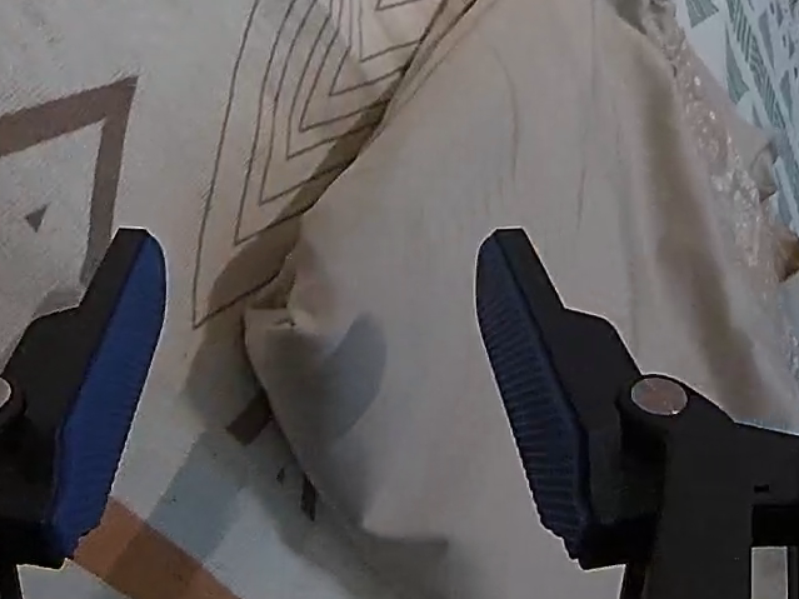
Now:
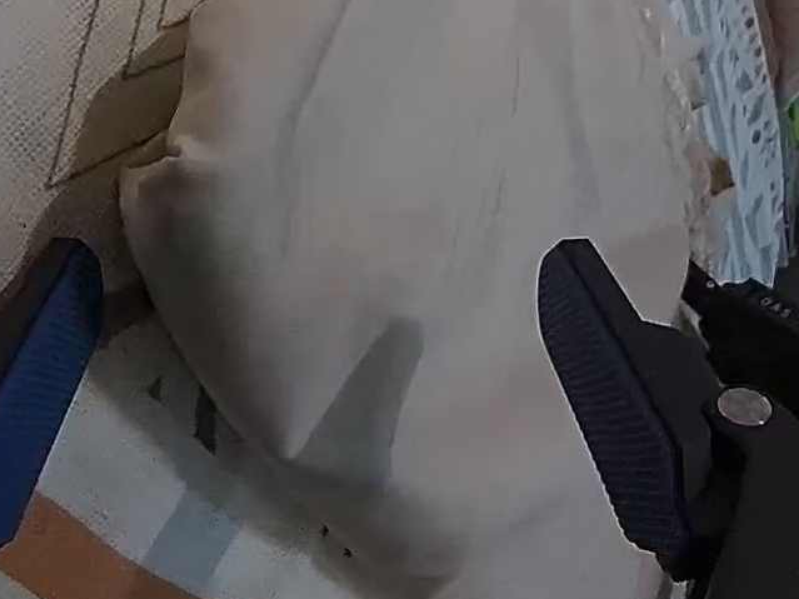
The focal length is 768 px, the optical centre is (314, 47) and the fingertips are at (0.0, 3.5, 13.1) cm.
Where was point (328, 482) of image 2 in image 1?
[400, 548]
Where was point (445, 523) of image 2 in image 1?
[495, 586]
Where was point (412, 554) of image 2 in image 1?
out of view
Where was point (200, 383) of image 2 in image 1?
[304, 472]
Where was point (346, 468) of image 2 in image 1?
[415, 539]
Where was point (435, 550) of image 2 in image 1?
out of view
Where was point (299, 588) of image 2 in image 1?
out of view
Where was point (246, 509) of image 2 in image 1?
[337, 570]
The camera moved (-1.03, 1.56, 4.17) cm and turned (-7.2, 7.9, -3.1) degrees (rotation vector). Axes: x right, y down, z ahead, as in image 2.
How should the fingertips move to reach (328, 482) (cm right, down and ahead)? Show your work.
Match in image 1: (400, 548)
Lens distortion: too large to triangulate
Estimated depth ≈ 13.0 cm
Right of the camera ≈ 0.3 cm
Down from the camera ≈ 8.3 cm
Offset = (right, down, depth) - fingertips = (0.3, 8.3, 13.0) - (0.0, 3.5, 13.1) = (0.3, 4.8, -0.1) cm
Would the fingertips close on that exact spot? no
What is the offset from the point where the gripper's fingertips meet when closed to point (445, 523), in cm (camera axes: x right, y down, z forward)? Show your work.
Match in image 1: (495, 586)
Lens distortion: too large to triangulate
Estimated depth ≈ 15.1 cm
Right of the camera ≈ 3.0 cm
Down from the camera ≈ 11.0 cm
Offset = (right, down, depth) - fingertips = (3.0, 11.0, 15.1) - (0.0, 3.5, 13.1) = (3.0, 7.5, 2.0) cm
Would the fingertips close on that exact spot? no
